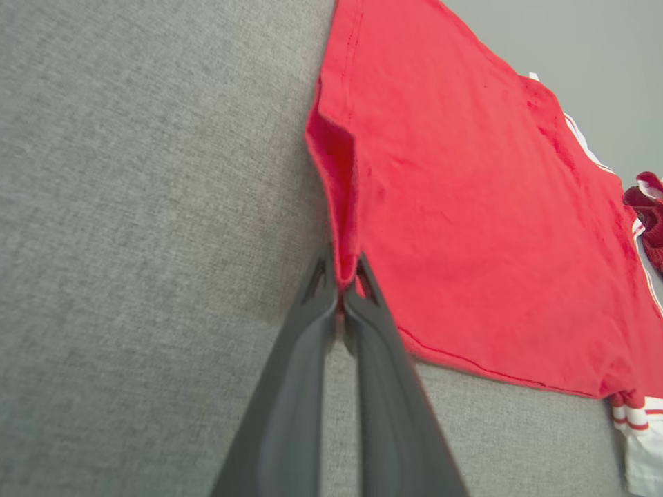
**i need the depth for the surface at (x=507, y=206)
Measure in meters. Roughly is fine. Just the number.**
0.22

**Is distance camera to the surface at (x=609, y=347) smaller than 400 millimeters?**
Yep

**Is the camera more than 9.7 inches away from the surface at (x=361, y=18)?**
Nope

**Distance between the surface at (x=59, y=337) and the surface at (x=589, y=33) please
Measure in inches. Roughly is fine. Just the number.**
33

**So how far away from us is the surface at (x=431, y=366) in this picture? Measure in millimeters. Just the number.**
151

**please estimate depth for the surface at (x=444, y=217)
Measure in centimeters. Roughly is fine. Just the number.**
18

